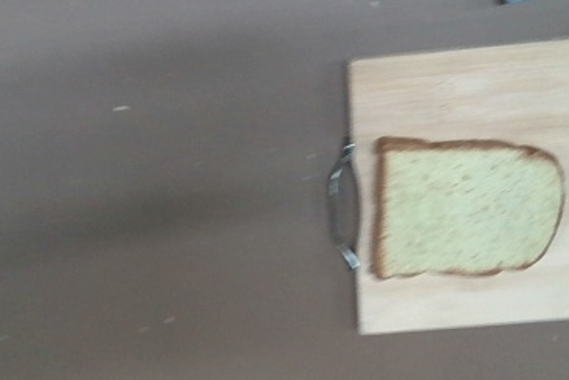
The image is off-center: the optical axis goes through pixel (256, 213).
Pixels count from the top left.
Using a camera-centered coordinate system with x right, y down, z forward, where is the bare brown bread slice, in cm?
(17.0, -0.6, 48.2)

